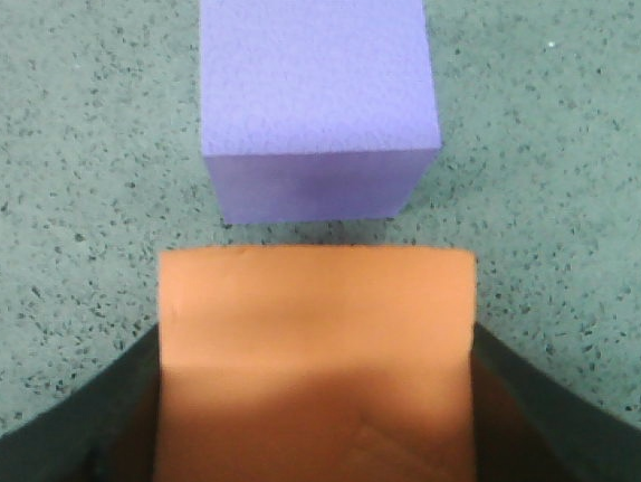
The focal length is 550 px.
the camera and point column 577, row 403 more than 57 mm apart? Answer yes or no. yes
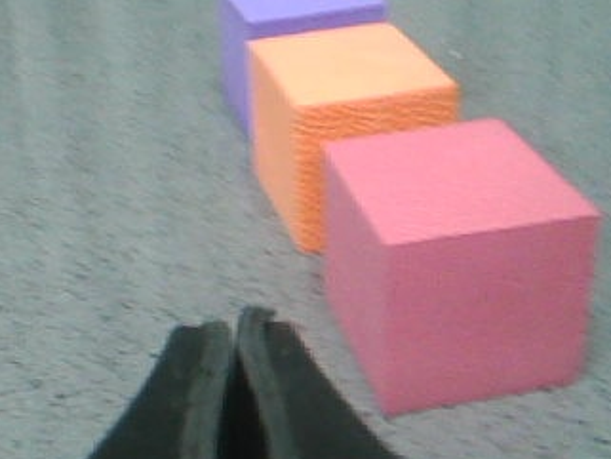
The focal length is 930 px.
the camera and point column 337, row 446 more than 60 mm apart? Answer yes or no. yes
